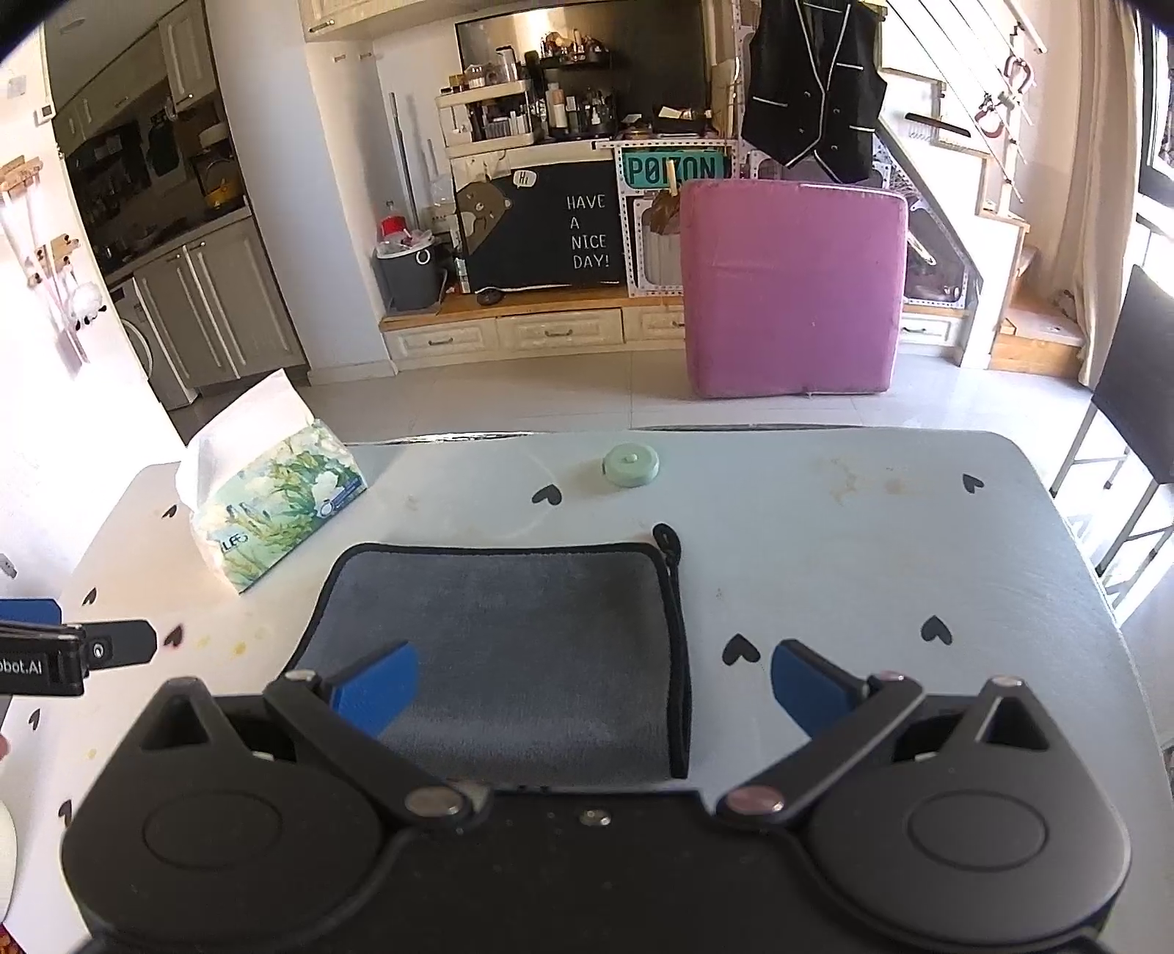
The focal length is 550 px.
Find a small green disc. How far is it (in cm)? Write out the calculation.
Position in the image: (632, 467)
Edge pixels: (603, 467), (659, 462)
Size in pixels = sqrt((659 - 603)^2 + (467 - 462)^2) = 56 px
Actual size ≈ 5.2 cm
Distance = focal length * actual size / size in pixels = 550 * 5.2 / 56 = 51.1 cm
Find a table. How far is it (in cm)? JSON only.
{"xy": [918, 558], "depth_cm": 40.0}
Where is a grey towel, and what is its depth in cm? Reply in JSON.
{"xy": [514, 646], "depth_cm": 37.5}
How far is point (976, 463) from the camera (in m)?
0.468
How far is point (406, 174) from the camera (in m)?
1.918
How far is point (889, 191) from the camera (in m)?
1.374
